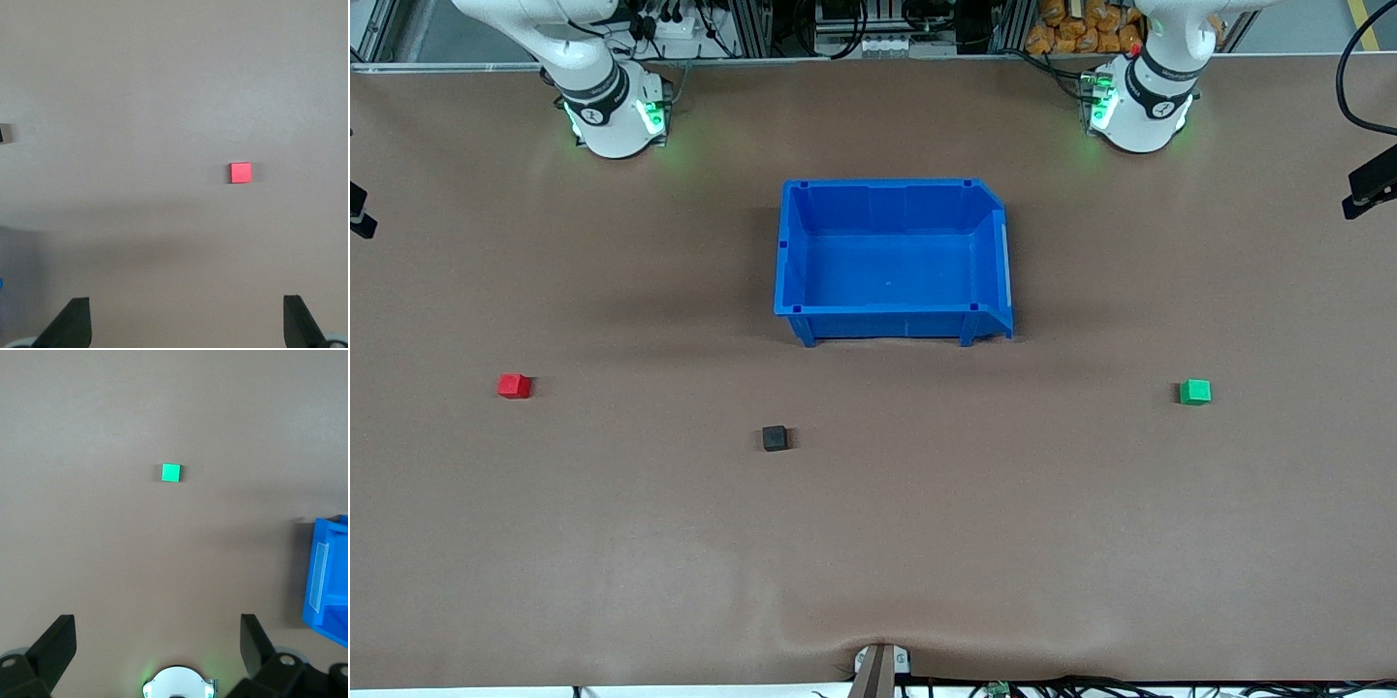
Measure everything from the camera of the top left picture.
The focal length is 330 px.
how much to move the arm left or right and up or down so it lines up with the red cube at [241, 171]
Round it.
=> right: 7 cm, up: 3 cm
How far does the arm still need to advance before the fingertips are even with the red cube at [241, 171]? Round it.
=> 44 cm
